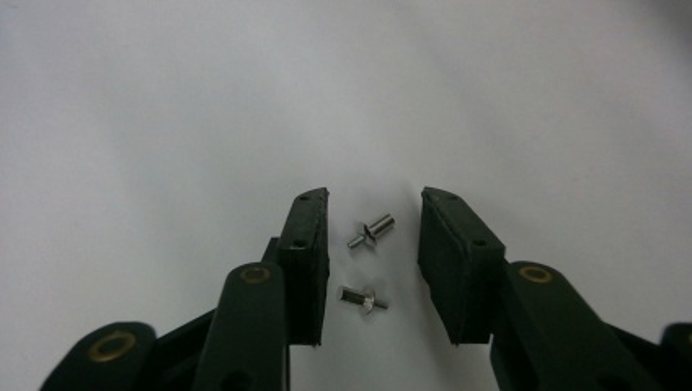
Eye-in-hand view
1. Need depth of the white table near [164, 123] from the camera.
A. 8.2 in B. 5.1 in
B. 5.1 in
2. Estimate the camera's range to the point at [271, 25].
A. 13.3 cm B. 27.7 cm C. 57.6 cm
A. 13.3 cm
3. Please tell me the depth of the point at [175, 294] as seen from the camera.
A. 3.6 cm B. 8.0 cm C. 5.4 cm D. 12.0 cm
D. 12.0 cm
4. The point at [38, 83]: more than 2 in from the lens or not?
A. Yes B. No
A. Yes
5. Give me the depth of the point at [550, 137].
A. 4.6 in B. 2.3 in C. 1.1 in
A. 4.6 in
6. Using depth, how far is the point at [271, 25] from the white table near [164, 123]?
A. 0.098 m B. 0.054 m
B. 0.054 m
